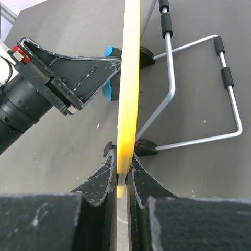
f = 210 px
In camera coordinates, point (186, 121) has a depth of 10.3 in.
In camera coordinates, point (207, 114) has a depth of 9.8 in.
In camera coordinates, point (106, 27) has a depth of 17.2 in.
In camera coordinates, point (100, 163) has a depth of 12.1 in.
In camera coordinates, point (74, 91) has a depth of 9.9 in.
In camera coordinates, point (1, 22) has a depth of 30.5 in.
